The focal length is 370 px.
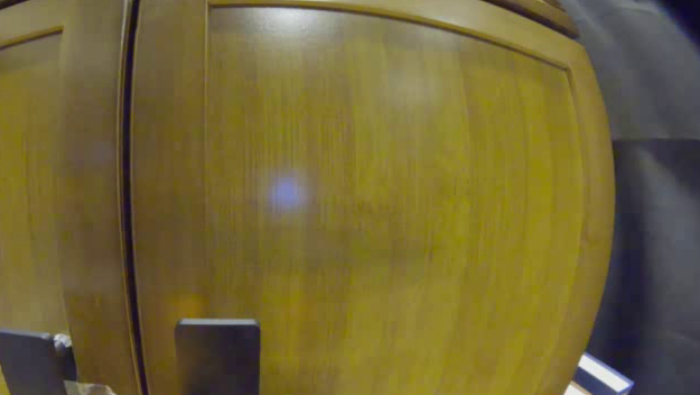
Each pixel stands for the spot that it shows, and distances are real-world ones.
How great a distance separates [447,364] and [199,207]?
0.155m

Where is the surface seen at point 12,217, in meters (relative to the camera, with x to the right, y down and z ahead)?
(-0.146, 0.002, 0.108)

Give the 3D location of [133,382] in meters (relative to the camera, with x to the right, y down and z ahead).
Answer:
(-0.095, 0.096, 0.122)

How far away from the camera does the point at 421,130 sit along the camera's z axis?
0.161 meters

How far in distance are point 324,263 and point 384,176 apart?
0.162 feet

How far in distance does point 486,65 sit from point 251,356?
0.190 metres

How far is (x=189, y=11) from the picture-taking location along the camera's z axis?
0.131 meters

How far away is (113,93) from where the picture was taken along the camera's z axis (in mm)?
122

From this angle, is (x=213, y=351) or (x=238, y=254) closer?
(x=213, y=351)

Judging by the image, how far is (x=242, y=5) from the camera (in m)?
0.138

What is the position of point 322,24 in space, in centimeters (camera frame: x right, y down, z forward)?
(-0.5, -8.9, 14.7)

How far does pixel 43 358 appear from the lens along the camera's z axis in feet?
0.269

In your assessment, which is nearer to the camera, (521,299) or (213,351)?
(213,351)

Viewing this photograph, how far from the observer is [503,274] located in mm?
179

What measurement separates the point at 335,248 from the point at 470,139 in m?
0.089

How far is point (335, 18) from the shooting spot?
14.9 centimetres

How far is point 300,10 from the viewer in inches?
5.71

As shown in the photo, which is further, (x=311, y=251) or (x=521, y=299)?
(x=521, y=299)

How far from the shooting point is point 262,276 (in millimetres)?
142

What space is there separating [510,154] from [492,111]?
0.083 ft

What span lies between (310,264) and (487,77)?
14.1cm
